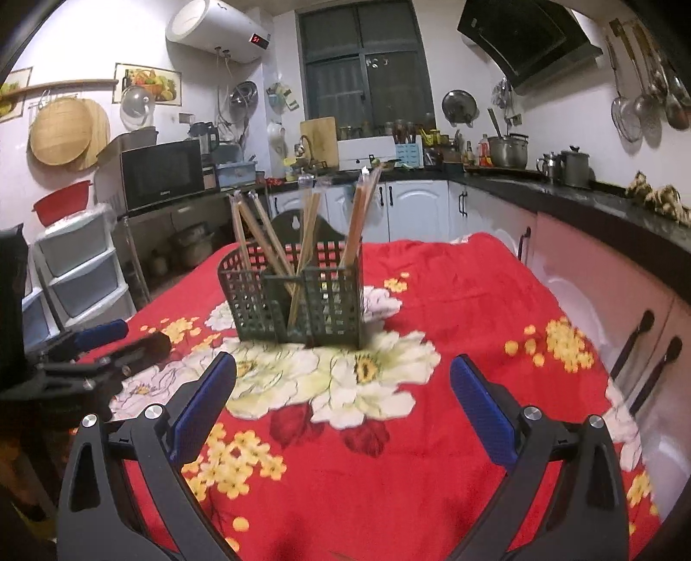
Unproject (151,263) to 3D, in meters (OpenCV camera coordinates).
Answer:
(-1.013, -0.102, 1.131)

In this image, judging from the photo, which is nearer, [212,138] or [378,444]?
[378,444]

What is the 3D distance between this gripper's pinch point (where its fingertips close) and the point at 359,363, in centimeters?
16.6

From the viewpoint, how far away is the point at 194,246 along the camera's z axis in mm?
1185

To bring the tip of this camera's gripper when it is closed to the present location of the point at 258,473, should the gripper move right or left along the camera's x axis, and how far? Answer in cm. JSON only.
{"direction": "left", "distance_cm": 7.1}

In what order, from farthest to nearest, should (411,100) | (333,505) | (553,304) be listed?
(411,100) > (553,304) > (333,505)

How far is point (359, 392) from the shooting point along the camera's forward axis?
248 millimetres

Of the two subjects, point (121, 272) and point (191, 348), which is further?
point (121, 272)

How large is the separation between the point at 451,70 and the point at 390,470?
2.548 m

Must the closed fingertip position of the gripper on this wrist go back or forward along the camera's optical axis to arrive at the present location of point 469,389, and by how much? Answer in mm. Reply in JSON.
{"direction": "back", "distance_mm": 38}

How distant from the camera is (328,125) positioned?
2.019 metres

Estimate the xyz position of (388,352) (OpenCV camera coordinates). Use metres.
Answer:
(0.051, 0.079, 0.295)

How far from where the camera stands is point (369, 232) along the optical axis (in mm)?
1798

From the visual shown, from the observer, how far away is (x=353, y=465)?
17.2 cm

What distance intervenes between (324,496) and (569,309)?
0.421 meters

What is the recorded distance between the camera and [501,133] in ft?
5.115

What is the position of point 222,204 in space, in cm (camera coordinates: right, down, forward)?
(-95.3, -61.7, 186.9)

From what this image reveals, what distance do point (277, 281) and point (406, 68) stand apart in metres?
2.488

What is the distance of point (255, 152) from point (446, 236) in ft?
5.471

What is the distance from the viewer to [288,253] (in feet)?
1.185

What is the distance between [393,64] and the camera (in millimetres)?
1763

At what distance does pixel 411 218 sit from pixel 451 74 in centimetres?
141.9

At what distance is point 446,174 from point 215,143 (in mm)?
1432

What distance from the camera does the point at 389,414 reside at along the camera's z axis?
0.217 metres

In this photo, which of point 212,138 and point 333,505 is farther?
point 212,138

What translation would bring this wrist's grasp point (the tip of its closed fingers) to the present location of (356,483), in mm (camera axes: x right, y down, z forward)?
(9, 113, 28)

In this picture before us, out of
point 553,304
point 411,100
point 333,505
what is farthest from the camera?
point 411,100
